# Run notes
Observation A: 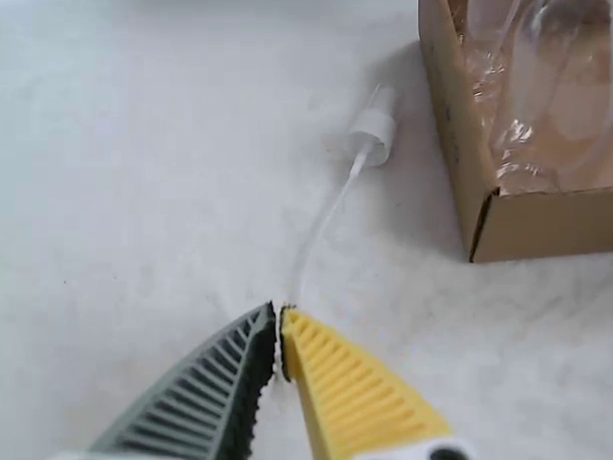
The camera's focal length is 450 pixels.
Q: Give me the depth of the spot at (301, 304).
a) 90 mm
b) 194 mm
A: b
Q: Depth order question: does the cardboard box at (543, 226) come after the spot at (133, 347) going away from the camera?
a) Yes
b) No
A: b
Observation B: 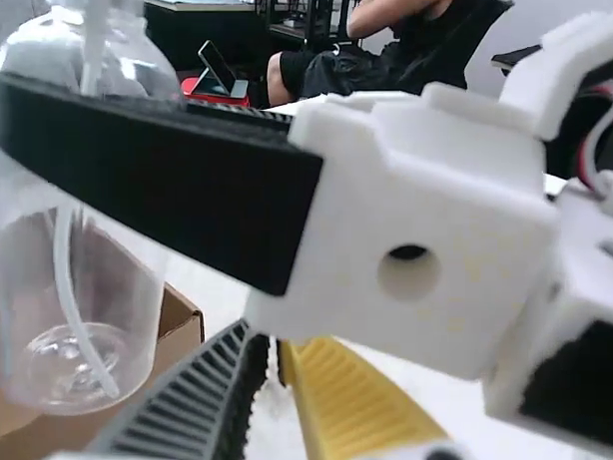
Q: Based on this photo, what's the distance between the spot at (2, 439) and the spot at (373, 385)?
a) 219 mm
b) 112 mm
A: a
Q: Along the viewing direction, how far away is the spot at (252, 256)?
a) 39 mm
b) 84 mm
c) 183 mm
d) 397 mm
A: b
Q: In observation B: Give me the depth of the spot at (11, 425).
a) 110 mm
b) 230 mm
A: b
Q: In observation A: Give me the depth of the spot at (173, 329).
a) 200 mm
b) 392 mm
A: a
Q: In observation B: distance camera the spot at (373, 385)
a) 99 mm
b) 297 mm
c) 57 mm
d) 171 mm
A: a
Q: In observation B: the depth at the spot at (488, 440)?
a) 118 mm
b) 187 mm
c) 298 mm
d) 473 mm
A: c
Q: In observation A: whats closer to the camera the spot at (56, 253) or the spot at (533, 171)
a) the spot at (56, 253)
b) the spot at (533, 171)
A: b
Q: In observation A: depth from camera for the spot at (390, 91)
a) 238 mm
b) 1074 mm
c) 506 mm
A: a
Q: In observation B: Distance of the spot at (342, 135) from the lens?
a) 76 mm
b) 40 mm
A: a
